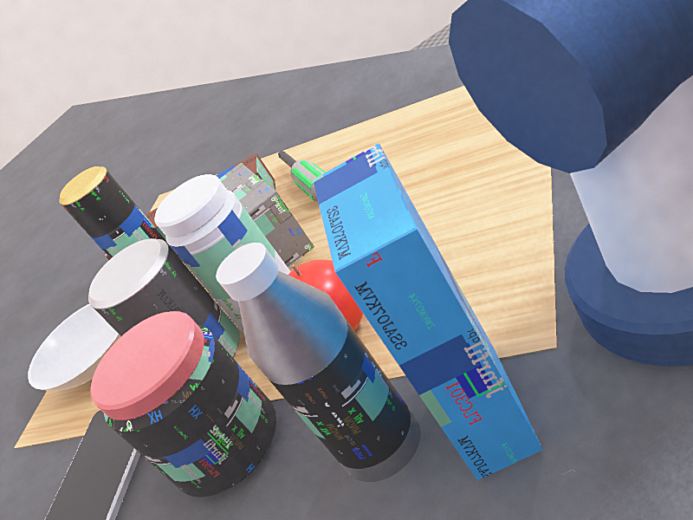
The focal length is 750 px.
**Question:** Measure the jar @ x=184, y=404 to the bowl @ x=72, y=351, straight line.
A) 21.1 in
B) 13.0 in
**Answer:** B) 13.0 in

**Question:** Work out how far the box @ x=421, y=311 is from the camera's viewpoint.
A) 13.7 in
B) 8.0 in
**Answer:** A) 13.7 in

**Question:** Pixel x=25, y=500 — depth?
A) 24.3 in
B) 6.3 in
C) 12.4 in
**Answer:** A) 24.3 in

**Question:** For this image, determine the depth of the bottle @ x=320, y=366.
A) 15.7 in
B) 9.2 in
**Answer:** A) 15.7 in

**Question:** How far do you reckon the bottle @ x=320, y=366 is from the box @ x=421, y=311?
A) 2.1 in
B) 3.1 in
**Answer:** B) 3.1 in

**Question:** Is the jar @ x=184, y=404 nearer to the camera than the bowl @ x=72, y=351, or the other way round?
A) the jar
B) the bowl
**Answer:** A) the jar

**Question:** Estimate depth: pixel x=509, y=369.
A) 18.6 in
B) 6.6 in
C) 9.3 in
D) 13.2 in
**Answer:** A) 18.6 in

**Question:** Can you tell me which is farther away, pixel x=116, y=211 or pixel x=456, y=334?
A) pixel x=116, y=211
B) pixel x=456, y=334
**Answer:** A) pixel x=116, y=211

